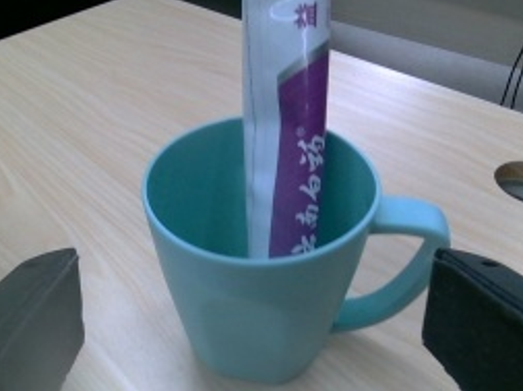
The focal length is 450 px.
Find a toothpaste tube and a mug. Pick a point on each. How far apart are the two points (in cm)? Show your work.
Toothpaste tube: pixel (286, 21), depth ~ 15.9 cm
Mug: pixel (261, 307), depth ~ 16.0 cm
Offset across the image ~ 10.2 cm
Depth offset = 16.0 - 15.9 = 0.1 cm
Distance = sqrt(offset across the image**2 + depth offset**2) = sqrt(10.2**2 + 0.1**2) = 10.2 cm
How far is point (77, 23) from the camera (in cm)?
56.7
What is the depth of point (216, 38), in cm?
50.7
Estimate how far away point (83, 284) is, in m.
0.268
